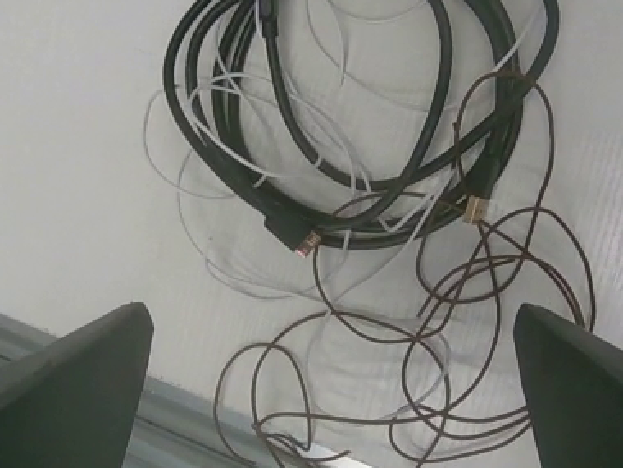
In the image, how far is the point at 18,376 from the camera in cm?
9.7

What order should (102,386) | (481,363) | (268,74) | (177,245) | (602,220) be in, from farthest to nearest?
(177,245) > (268,74) > (481,363) > (602,220) > (102,386)

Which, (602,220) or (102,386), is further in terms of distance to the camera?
(602,220)

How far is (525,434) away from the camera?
0.977 ft

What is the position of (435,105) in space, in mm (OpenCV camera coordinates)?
(56, -58, 289)

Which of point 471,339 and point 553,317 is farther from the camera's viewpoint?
point 471,339

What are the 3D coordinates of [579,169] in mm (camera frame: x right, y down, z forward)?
(120, -29, 282)

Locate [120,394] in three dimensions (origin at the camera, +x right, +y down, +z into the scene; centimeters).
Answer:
(-3.9, 3.3, 13.0)

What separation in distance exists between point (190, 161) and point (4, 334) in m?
0.168

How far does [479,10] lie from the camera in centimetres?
28.3

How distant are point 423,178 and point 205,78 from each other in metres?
0.129

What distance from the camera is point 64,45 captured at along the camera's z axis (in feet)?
1.204

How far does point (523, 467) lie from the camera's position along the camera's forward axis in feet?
0.982

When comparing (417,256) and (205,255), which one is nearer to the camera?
(417,256)

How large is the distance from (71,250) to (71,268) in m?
0.011

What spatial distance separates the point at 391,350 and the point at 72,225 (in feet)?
0.646

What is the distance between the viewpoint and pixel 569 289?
28.5 centimetres

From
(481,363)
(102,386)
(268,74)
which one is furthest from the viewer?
(268,74)

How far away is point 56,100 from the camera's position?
37.1 centimetres

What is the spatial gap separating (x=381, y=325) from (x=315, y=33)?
14.8 centimetres

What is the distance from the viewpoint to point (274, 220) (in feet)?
0.999

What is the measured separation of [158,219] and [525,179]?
19.4cm

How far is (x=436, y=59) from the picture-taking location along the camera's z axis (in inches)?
11.81
